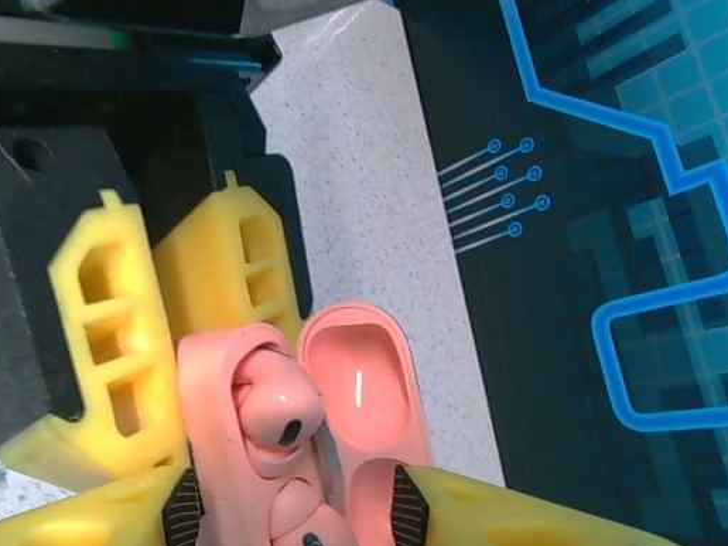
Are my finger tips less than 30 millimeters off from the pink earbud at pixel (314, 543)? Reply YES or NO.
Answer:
YES
